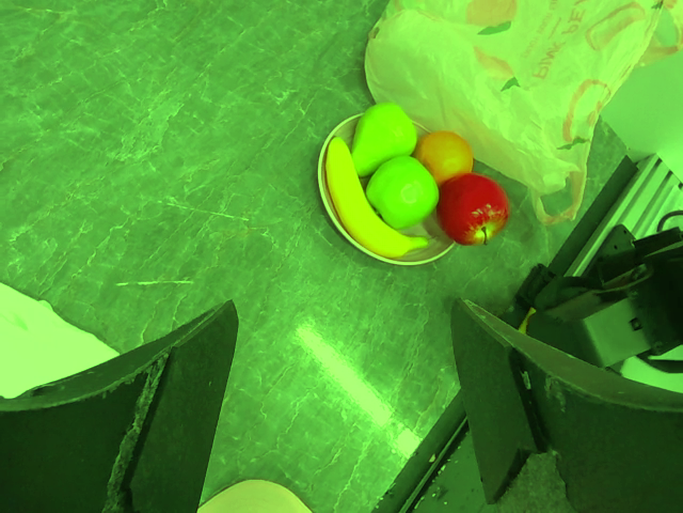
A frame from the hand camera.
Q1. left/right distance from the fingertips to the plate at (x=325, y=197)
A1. Left: 2 cm

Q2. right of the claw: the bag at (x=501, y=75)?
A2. Yep

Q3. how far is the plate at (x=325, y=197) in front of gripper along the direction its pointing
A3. About 27 cm

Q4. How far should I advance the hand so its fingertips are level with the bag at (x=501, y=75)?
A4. About 37 cm

